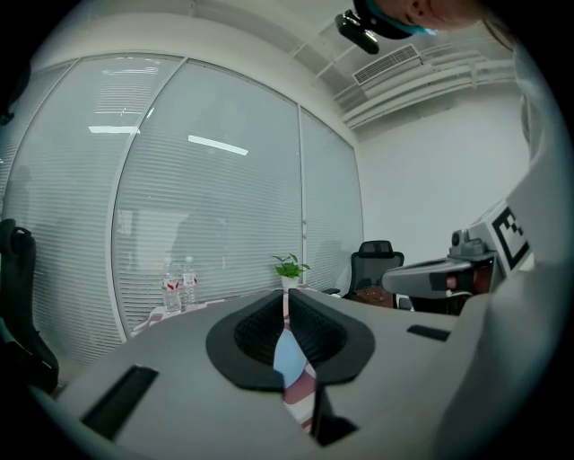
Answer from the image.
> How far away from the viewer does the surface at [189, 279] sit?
about 464 millimetres
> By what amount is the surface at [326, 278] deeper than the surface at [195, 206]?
about 539 millimetres
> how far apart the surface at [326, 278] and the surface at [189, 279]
about 1026 millimetres
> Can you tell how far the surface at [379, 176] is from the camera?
about 1551 millimetres
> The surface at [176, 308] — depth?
about 397 millimetres
